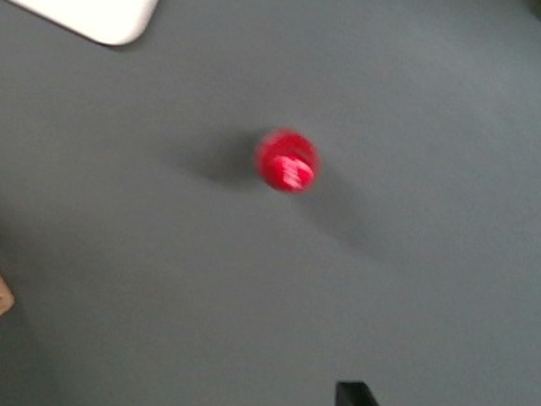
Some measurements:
<question>How far is the surface at (234, 350) from where the picture was taken, in centimeters?</question>
<answer>67.0 cm</answer>
<question>Please estimate how far the surface at (463, 398) lies from the surface at (441, 47). [centimeters]</question>
<answer>37.3 cm</answer>
<question>Estimate the distance between the camera and the surface at (270, 152). [centimeters]</question>
<answer>56.3 cm</answer>
<question>Distance of the surface at (169, 5) relative to the surface at (270, 152), in centimeters?</question>
<answer>19.5 cm</answer>
<question>Straight-line distance, the surface at (234, 350) to the surface at (273, 5), in centimeters?</question>
<answer>37.1 cm</answer>
<question>the depth at the surface at (169, 5), in centimeters?</question>
<answer>61.0 cm</answer>
<question>what is distance of the surface at (273, 5) to the camera
[centimeters]</question>
<answer>61.3 cm</answer>
<question>i need the depth for the surface at (368, 121)
[centimeters]</question>
<answer>63.4 cm</answer>
